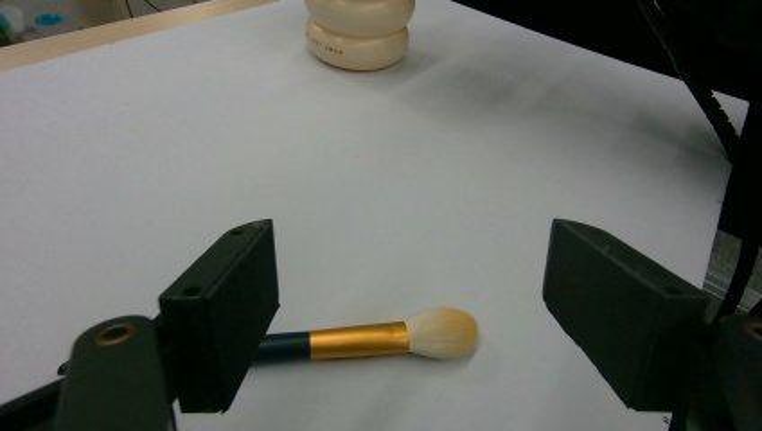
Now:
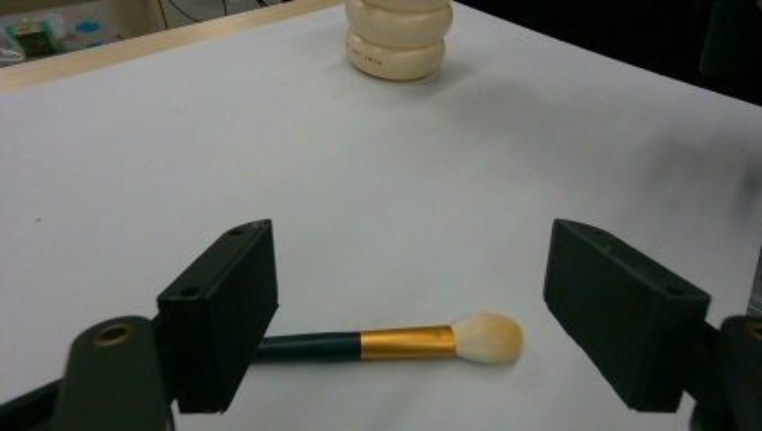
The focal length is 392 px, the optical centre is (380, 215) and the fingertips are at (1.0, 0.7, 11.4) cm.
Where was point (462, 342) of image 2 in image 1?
[416, 337]
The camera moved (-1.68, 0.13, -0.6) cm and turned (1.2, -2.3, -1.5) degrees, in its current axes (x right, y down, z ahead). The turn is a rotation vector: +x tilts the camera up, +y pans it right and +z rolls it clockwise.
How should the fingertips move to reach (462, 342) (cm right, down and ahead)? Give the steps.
Same point in image 1: (416, 337)
Lens distortion: small
Corrected for the turn = (416, 337) rotated by (-1.2, 2.3, 1.5) degrees = (429, 348)
Disparity in x = 429 - 462 = -33 px
Pixels from centre = 429 - 380 = 49 px
Depth = (focal length * move right - pixels from centre * move ahead) / disparity = (392 * (-1.68) - 49 * (-0.6)) / (-33) = (-658.56 - (-29.4)) / (-33) = -629.16 / (-33) = 19.1 cm
Right of the camera = (x - centre x) * depth / focal length = (462 - 380) * 19.1 / 392 = 4.0 cm
Down from the camera = (y - centre y) * depth / focal length = (342 - 215) * 19.1 / 392 = 6.2 cm
From the fingertips = (right, down, depth) - fingertips = (4.0, 6.2, 19.1) - (1.0, 0.7, 11.4) = (3.0, 5.5, 7.7) cm
Would closing now pinch that exact spot? no
